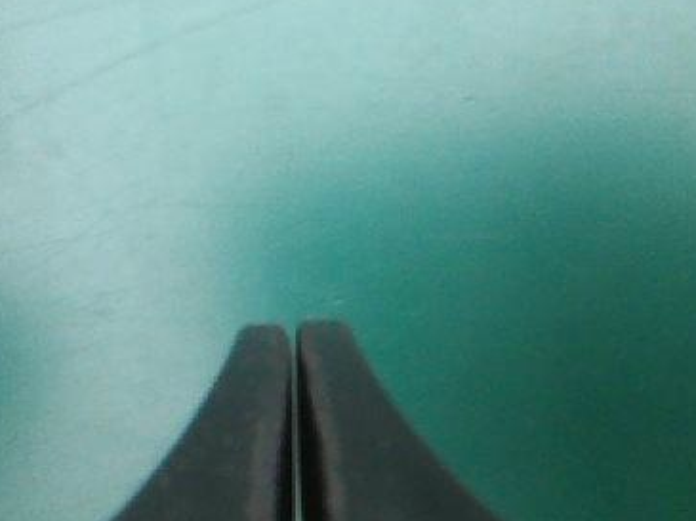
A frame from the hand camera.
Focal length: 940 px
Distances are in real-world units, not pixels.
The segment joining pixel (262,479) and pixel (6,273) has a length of 0.170m.
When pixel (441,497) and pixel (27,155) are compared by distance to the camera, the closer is pixel (441,497).
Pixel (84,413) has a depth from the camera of 0.245m.
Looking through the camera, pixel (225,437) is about 0.091m away.
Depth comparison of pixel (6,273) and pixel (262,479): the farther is pixel (6,273).
